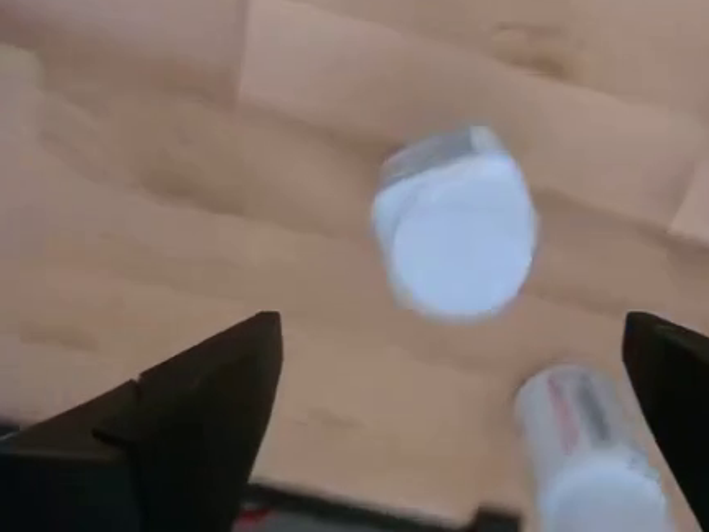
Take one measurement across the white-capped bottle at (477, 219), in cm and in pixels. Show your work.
Physical size ≈ 4.4 cm
Edges: (381, 249), (533, 203)
Apparent size = √((533 − 381)² + (249 − 203)²) = 159 px
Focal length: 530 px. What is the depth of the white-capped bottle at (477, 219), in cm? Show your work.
Depth = focal length × physical size / apparent size = 530 × 4.4 / 159 = 14.7 cm
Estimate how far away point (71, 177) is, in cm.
22.9
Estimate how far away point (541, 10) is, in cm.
19.7
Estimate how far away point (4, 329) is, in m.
0.261
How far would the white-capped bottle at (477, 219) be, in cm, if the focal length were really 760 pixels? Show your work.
Depth = focal length × physical size / apparent size = 760 × 4.4 / 159 = 21.0 cm
